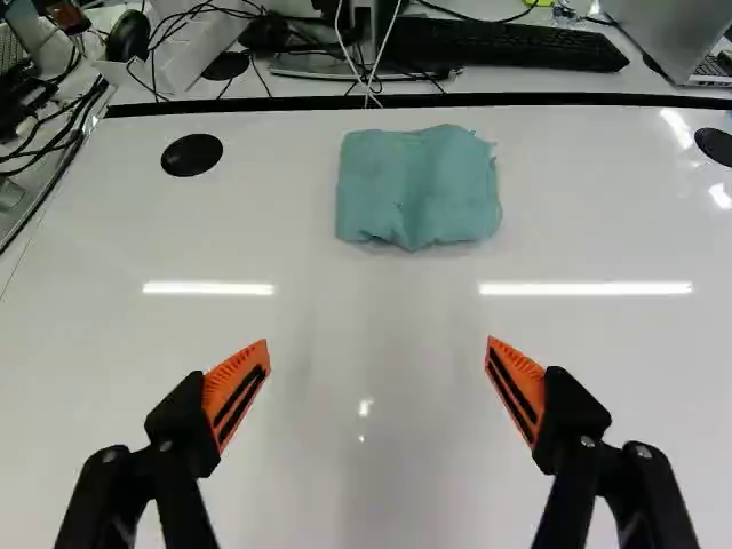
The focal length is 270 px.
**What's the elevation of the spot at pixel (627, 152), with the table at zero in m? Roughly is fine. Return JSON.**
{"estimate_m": 0.00}

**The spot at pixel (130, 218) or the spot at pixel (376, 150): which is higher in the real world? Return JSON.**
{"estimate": "spot at pixel (376, 150)"}

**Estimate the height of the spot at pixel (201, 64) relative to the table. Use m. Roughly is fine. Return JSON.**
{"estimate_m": 0.02}

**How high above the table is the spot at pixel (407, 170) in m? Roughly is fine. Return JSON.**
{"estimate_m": 0.02}

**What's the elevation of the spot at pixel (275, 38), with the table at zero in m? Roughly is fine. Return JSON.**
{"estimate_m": 0.04}

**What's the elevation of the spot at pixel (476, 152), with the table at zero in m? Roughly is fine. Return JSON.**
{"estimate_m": 0.03}

